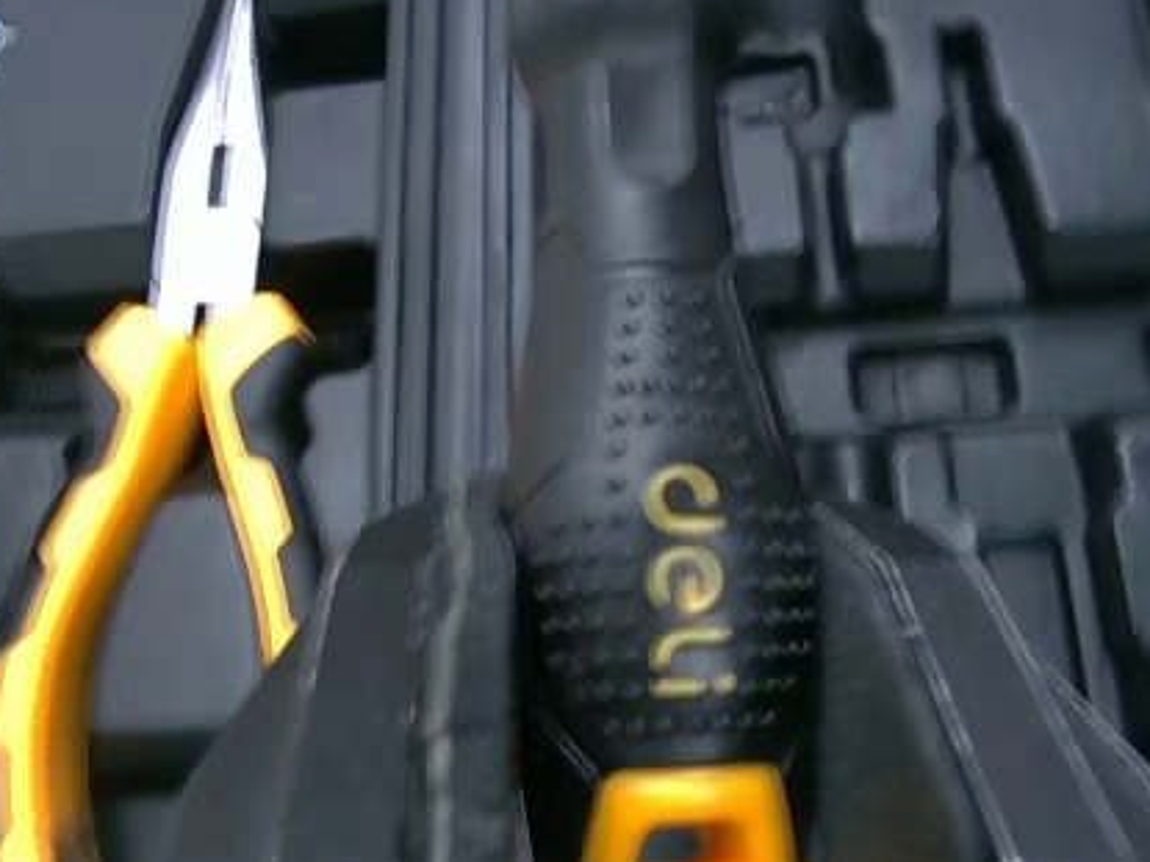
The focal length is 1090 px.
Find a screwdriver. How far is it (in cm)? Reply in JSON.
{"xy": [652, 530], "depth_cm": 7.8}
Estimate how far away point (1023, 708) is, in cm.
6.4
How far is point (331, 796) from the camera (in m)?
0.06
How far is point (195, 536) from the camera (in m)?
0.17
